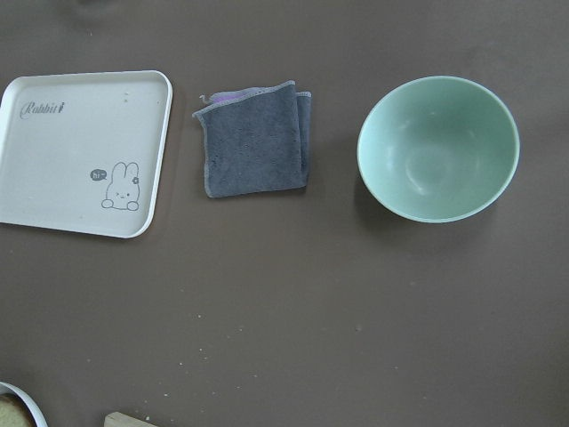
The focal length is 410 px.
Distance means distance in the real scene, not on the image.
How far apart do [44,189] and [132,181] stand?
15.1 centimetres

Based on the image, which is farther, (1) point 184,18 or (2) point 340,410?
(1) point 184,18

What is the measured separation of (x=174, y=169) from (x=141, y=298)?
0.165m

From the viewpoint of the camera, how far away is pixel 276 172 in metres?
0.458

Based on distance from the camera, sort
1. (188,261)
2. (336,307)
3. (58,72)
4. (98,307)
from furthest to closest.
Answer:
(58,72), (98,307), (188,261), (336,307)

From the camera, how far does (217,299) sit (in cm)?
47.1

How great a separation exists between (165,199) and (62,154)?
19.2 cm

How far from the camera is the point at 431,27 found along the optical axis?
43.9 cm

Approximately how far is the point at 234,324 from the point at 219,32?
14.31 inches

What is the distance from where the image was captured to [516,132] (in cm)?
34.2

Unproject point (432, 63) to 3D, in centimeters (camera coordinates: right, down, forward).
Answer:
(15.5, -15.6, 43.2)

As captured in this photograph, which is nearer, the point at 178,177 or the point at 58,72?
the point at 178,177

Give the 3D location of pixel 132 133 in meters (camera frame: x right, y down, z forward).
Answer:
(-0.203, -0.104, 0.547)

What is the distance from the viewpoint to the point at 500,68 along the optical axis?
410mm

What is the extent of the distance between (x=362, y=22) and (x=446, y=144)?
0.573ft

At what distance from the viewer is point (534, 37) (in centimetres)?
40.3

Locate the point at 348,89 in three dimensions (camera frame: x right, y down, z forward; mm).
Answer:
(70, -137, 458)

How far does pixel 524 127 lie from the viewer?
39.4 centimetres

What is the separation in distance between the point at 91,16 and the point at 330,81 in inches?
15.49

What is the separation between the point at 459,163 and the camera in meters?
0.401

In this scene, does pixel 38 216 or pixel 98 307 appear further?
pixel 38 216

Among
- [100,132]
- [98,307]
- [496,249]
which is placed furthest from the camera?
[100,132]

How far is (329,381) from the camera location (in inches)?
16.38
